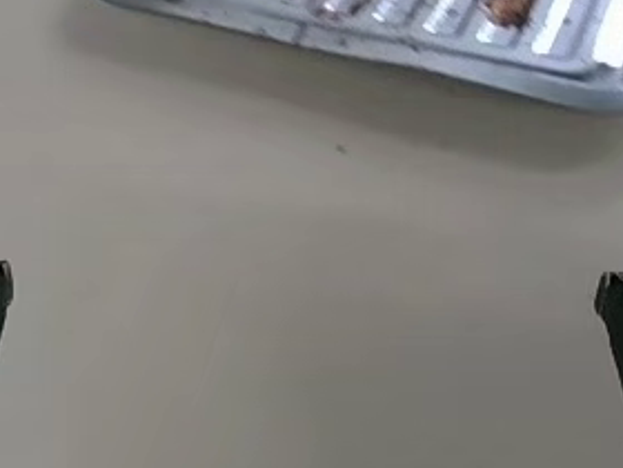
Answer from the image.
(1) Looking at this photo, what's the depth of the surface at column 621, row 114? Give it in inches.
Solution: about 7.5 in
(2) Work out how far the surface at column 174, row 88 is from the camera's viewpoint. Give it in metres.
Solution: about 0.213 m
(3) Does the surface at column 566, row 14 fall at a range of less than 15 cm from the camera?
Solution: no
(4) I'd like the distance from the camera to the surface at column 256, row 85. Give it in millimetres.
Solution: about 210 mm
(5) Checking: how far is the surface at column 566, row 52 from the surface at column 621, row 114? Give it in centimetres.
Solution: about 2.7 cm
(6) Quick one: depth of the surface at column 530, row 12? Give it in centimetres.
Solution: about 22.4 cm
